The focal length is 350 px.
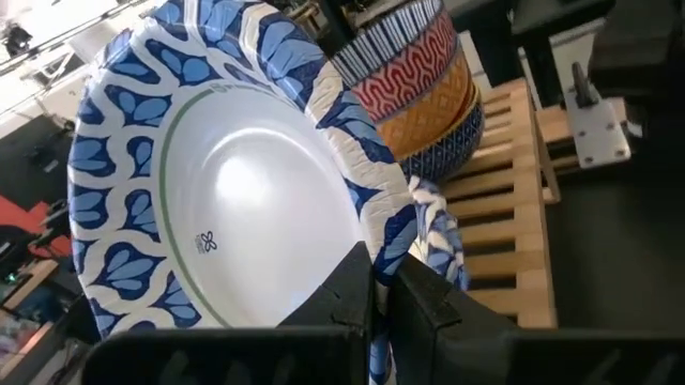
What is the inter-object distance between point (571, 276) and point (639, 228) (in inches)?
3.29

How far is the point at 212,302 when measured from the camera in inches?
6.90

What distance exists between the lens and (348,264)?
0.282 ft

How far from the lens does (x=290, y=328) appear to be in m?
0.036

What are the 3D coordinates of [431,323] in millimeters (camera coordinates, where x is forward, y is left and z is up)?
(60, -15, -22)

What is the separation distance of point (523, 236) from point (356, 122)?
17.8cm

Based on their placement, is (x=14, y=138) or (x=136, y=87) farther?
(x=14, y=138)

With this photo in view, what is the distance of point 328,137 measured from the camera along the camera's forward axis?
8.9 cm

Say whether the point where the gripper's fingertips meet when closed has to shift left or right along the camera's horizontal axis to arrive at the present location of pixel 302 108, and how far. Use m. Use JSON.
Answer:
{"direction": "left", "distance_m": 0.021}

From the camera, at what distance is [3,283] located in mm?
2089

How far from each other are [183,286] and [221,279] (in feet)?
0.067

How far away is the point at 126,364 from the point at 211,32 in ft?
0.340

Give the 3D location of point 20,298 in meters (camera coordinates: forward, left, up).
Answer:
(1.902, 1.799, -0.571)

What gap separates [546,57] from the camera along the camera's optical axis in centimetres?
69.0

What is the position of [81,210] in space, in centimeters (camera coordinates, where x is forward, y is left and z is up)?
(16.2, 12.5, -0.7)

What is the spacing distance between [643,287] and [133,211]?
0.408 m

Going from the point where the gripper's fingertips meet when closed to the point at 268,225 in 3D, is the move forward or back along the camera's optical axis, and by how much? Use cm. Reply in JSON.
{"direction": "forward", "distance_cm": 4.7}

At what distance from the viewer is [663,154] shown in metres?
0.375

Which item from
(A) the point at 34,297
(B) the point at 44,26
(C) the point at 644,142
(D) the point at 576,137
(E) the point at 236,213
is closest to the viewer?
(E) the point at 236,213

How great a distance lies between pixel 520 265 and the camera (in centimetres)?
20.8

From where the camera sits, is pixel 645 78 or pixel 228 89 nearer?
pixel 228 89

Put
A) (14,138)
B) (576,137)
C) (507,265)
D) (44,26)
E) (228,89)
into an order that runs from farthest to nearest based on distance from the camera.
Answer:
(44,26) > (14,138) > (576,137) > (507,265) > (228,89)

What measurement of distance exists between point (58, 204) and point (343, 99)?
3085mm

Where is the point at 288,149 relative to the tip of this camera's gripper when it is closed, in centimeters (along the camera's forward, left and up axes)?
(3.0, 3.3, 3.8)

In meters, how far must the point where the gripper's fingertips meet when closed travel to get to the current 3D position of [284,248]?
0.057

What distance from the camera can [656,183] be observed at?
36.9 cm

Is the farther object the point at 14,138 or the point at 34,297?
the point at 14,138
